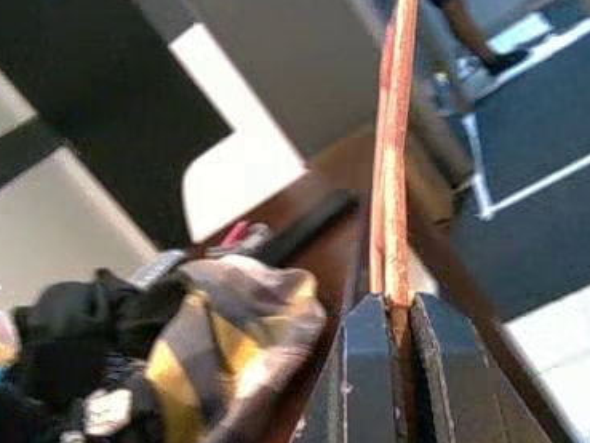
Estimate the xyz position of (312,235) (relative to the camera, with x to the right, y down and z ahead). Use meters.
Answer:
(0.018, 0.014, 0.617)

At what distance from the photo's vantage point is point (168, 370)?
39.4 cm

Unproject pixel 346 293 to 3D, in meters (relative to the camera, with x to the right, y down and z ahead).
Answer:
(0.039, 0.054, 0.482)

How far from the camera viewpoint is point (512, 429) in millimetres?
73

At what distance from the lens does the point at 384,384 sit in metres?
0.078

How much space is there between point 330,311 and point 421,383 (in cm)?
38.8

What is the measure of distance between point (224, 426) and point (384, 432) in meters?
0.311

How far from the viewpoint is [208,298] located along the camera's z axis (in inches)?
16.88

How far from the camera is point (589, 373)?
1.240 metres

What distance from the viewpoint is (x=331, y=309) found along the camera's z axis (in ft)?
1.546

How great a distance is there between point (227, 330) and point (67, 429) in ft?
0.366

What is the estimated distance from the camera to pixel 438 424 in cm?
7.3

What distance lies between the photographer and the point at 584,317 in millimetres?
1354

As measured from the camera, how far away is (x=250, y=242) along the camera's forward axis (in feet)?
2.411

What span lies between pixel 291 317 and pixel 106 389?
0.417 feet

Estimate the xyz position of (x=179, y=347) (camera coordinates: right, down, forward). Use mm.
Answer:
(-70, 78, 403)
